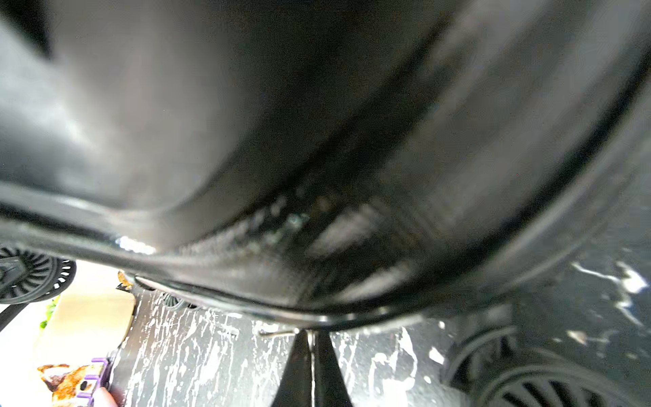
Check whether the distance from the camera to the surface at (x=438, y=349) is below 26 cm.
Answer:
Yes
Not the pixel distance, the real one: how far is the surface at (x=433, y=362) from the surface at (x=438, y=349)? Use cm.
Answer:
About 0.7 cm
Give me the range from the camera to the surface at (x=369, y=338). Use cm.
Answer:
About 15.4 cm
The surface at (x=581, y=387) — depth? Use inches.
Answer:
About 3.6 in
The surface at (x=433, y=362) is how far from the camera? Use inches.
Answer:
About 5.0 in
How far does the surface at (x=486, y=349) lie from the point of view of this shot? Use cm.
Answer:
About 11.4 cm
